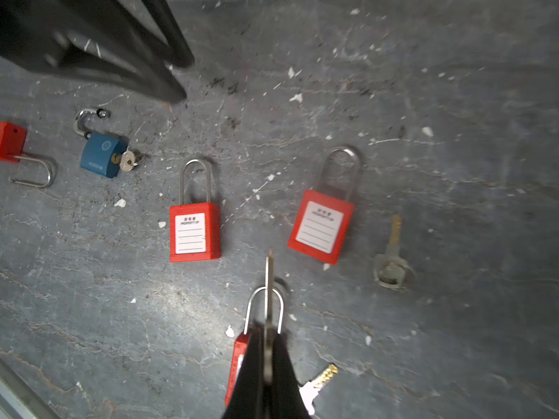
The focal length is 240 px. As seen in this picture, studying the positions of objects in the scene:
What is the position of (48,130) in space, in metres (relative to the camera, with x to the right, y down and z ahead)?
(-0.265, -0.085, 0.254)

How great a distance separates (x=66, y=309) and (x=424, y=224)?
33.8 cm

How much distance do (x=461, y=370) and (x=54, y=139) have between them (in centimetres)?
43.0

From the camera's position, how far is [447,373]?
177mm

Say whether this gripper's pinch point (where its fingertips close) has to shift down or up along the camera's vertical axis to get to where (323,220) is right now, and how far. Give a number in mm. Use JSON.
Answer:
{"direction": "up", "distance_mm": 42}

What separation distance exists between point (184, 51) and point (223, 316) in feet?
0.624

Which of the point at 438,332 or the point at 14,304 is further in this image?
the point at 14,304

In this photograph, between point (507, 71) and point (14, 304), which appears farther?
point (14, 304)

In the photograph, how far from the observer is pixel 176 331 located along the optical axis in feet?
0.679

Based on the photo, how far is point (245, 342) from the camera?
7.10 inches

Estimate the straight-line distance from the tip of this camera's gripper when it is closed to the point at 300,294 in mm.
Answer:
106

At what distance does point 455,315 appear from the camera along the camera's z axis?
0.181 metres

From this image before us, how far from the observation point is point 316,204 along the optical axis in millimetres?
184

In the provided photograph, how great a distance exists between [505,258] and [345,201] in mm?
120

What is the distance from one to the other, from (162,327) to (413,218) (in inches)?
9.13

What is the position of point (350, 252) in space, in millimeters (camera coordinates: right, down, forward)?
(56, 33, 196)

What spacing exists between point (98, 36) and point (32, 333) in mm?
285

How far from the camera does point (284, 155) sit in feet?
0.698

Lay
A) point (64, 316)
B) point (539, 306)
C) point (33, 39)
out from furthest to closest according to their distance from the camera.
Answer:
point (64, 316)
point (539, 306)
point (33, 39)

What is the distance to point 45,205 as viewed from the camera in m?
0.242

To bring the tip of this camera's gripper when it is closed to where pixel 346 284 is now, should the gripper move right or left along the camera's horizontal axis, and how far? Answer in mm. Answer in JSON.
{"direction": "right", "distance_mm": 59}

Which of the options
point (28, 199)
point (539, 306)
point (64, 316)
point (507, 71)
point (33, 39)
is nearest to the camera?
point (33, 39)

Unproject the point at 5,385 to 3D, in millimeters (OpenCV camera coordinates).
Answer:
(-279, 168, 224)

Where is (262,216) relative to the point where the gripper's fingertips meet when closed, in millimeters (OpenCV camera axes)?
(-9, -44, 115)

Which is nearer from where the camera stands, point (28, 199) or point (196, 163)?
point (196, 163)

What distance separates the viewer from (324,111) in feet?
0.697

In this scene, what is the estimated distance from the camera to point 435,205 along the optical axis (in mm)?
191
